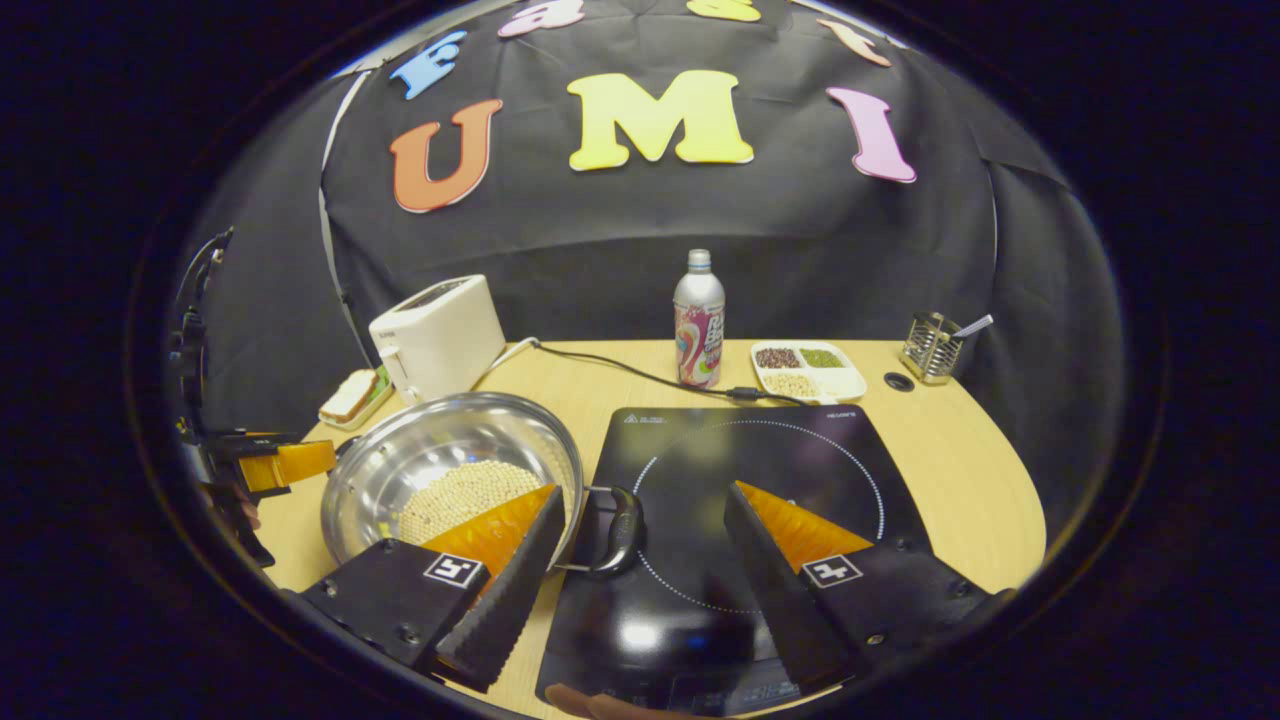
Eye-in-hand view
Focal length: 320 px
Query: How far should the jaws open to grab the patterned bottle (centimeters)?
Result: 6.2 cm
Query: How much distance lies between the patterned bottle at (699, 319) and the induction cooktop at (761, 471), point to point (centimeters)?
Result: 21.6 cm
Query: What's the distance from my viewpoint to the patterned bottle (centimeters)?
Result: 38.1 cm
